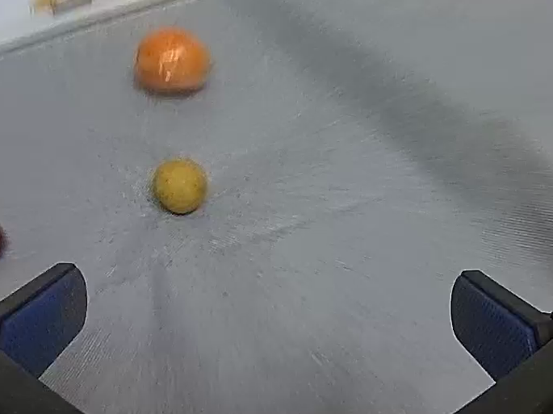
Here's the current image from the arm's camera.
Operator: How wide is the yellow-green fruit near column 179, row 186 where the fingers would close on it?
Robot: 2.8 centimetres
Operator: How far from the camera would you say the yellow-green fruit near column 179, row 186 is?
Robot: 27.9 centimetres
